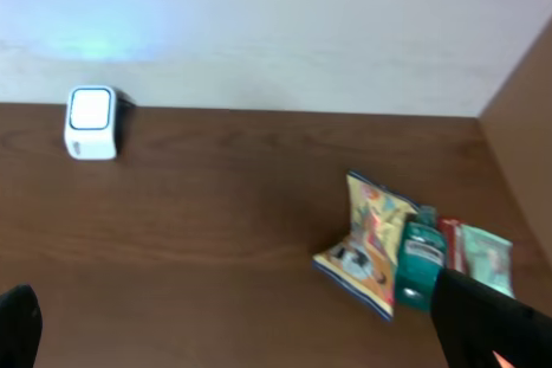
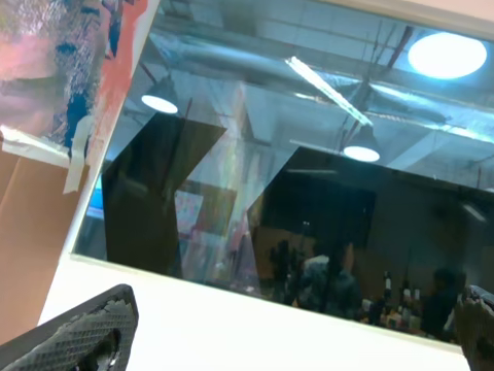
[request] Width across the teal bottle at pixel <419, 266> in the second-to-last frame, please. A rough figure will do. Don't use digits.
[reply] seven centimetres
